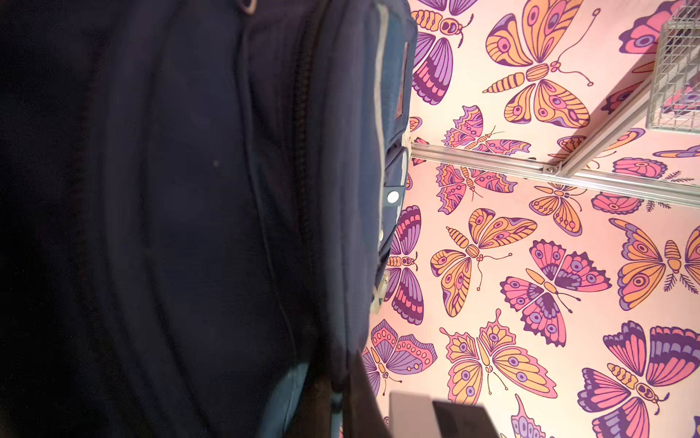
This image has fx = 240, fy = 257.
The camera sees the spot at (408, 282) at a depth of 28.8 in.
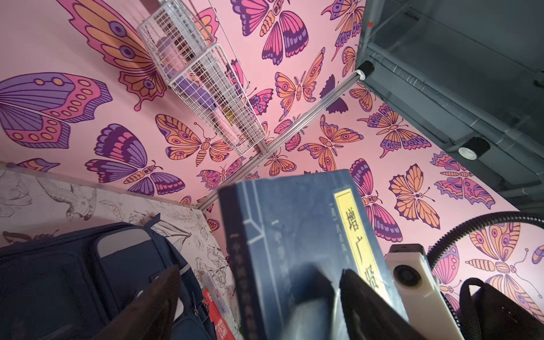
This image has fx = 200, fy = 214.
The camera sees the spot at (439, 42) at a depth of 95.7 in.
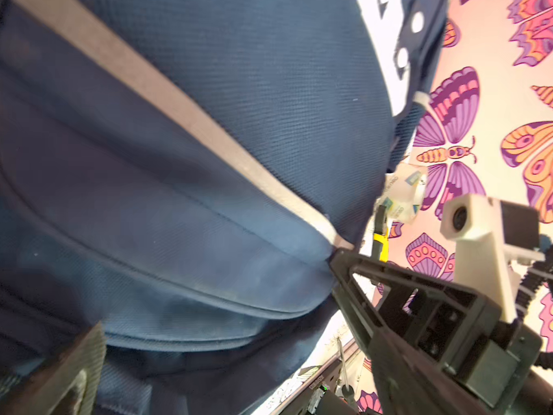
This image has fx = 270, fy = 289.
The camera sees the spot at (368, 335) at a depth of 7.4 in.
